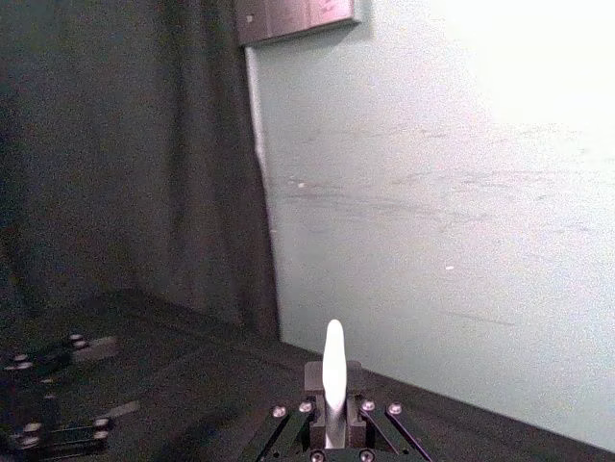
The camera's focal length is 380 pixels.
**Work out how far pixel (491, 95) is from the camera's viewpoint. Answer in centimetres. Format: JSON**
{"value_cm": 58.3}

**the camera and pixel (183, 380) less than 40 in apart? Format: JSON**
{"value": true}

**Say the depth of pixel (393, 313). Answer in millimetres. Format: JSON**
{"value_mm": 777}

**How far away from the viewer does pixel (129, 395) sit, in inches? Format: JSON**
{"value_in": 18.1}

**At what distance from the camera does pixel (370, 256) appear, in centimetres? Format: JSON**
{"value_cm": 77.3}

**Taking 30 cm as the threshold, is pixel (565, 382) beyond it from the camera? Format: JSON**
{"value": true}

